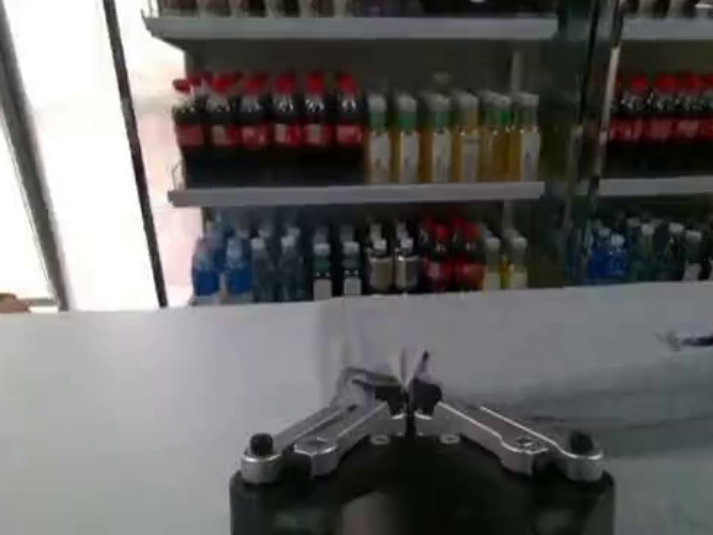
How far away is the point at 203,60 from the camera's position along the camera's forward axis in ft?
4.458

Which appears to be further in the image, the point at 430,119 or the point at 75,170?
the point at 75,170

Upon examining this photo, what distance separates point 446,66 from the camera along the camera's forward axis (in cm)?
140.7

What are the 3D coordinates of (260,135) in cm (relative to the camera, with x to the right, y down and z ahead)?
(-21.5, -29.9, 110.3)

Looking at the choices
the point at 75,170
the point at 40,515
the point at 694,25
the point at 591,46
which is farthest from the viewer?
the point at 75,170

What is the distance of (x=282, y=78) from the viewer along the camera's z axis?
1149mm

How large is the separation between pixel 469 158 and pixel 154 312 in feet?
2.974

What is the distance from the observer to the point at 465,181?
1164 mm

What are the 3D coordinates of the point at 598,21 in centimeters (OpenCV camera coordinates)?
(47.8, -48.6, 93.0)

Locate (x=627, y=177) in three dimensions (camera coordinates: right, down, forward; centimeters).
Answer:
(68.6, -22.7, 118.7)

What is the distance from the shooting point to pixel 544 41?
1135 millimetres

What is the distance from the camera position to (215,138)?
110.5 centimetres

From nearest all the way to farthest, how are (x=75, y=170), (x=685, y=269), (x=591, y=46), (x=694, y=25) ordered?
(x=591, y=46) → (x=694, y=25) → (x=685, y=269) → (x=75, y=170)

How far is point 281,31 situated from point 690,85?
0.993 metres

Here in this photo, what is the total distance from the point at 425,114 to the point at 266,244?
49.6cm

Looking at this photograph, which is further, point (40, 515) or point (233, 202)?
point (233, 202)

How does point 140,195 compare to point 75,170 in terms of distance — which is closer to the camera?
point 140,195

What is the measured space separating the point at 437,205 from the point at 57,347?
3.676 feet

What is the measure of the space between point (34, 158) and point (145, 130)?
0.396 m

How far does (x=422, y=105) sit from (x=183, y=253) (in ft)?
3.692

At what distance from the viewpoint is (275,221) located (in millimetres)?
1352

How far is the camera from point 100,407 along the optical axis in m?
0.294

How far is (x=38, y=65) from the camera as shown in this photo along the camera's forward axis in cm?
162.2
